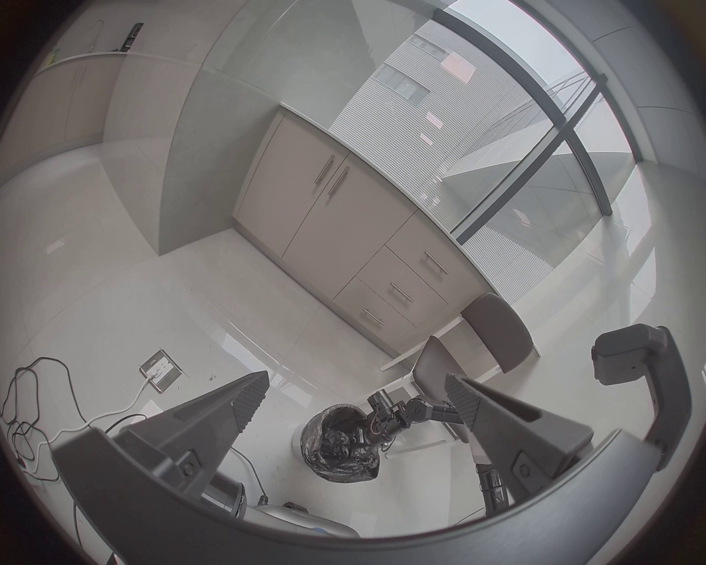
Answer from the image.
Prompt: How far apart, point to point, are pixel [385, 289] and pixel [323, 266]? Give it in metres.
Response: Close to 0.349 metres.

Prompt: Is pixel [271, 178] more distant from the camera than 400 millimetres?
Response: Yes.

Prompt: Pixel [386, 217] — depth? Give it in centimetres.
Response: Its depth is about 80.0 centimetres.

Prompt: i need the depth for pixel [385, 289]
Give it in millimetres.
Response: 966 millimetres from the camera.

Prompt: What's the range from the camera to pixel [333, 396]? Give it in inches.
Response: I'd say 32.0 inches.

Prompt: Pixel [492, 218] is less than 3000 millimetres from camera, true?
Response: Yes.

